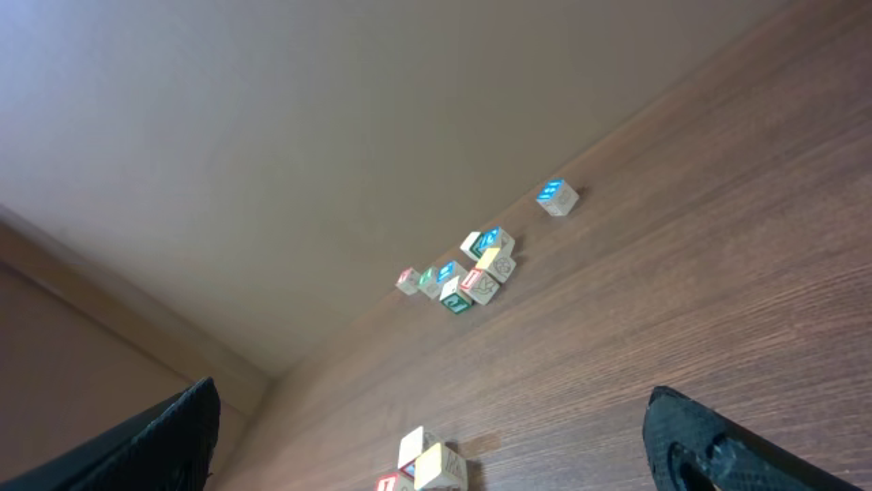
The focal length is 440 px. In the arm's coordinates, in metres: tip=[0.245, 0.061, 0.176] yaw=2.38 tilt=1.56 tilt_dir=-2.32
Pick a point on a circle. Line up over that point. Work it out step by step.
Circle: pixel (503, 266)
Going straight down, the gripper lands: below the picture
Gap right in the picture ~ -0.069 m
Gap up in the picture ~ 0.388 m
Picture right, in the arm's axes = (cos(yaw), sin(yaw)) = (cos(2.38), sin(2.38)) = (-0.724, 0.690)
Picture up, in the arm's axes = (-sin(yaw), cos(yaw)) = (-0.690, -0.724)
Move = gap right * picture right + gap up * picture up = -0.069 * (-0.724, 0.690) + 0.388 * (-0.690, -0.724) = (-0.218, -0.329) m
Goal = tip + move = (0.245, 0.061) + (-0.218, -0.329) = (0.027, -0.268) m
Length of the move = sqrt((-0.218)**2 + (-0.329)**2) = 0.395 m
Lined up before the move (within 0.02 m)? 0.395 >= 0.02, so no
